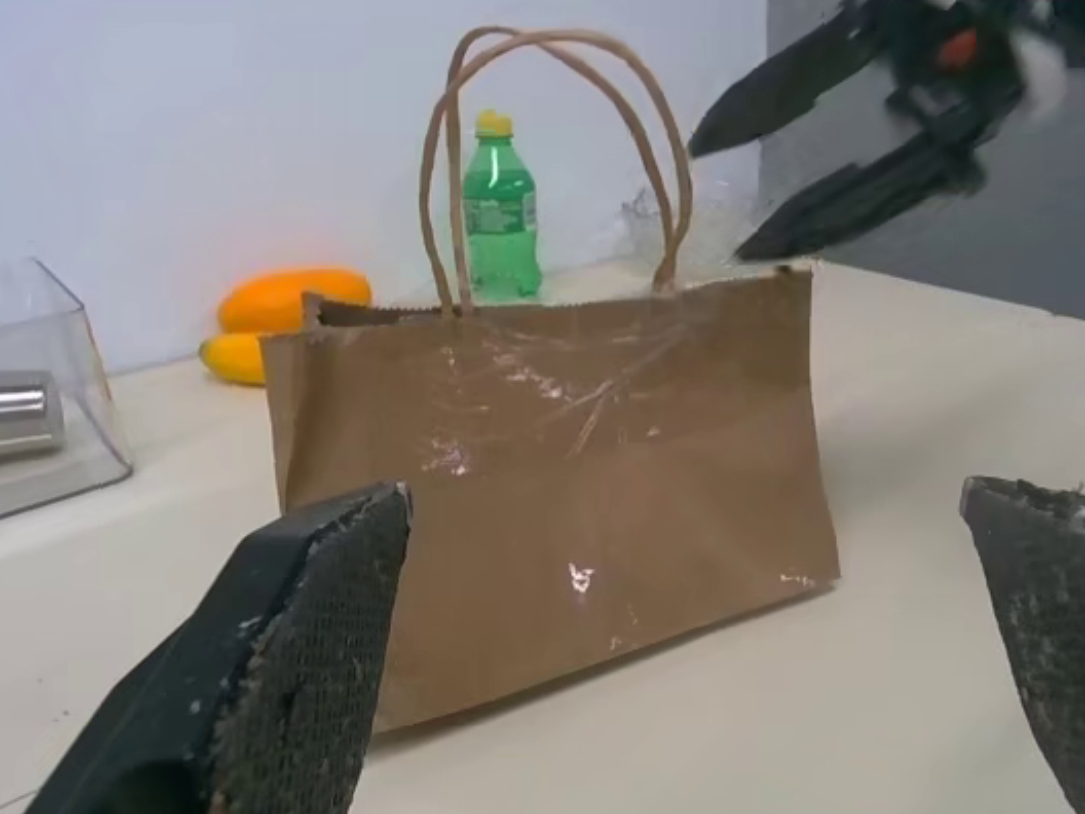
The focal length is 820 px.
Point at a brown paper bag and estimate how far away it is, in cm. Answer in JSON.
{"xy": [607, 461], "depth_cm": 30.3}
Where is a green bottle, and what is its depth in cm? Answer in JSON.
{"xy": [496, 183], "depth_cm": 64.6}
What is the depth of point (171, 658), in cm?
6.2
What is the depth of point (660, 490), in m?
0.311
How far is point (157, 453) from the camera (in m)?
0.465
